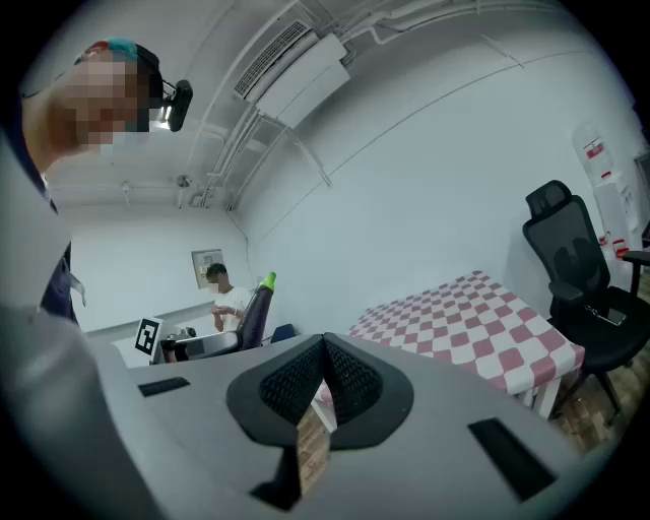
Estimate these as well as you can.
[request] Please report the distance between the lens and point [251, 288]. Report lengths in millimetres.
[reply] Estimated at 2262mm.
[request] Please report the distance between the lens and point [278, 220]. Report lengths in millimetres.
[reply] The depth is 1993mm.
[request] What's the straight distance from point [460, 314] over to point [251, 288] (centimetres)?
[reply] Around 249.1cm.
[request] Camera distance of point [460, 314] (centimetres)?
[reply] Roughly 55.8cm.
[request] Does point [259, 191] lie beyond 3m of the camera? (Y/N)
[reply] N
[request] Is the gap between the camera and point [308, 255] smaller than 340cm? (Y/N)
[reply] Y
